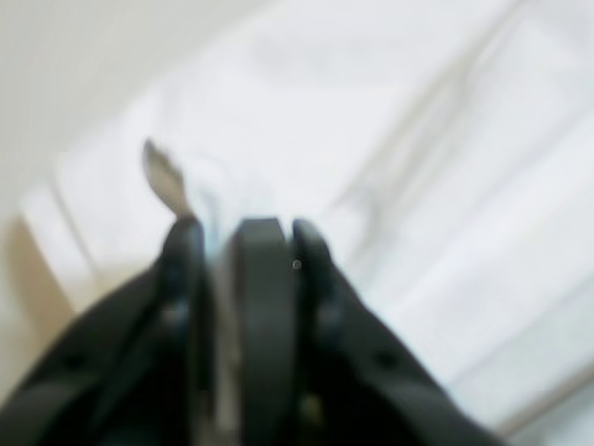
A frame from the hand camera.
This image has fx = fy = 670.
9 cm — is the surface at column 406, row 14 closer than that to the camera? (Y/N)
N
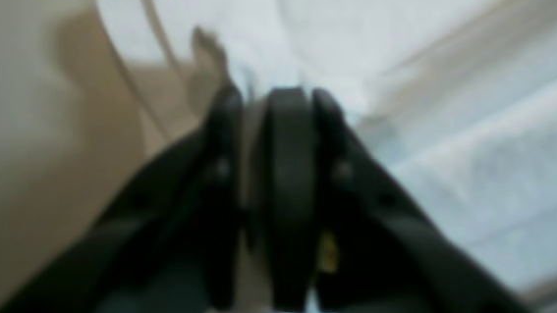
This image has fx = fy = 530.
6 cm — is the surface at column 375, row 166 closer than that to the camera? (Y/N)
N
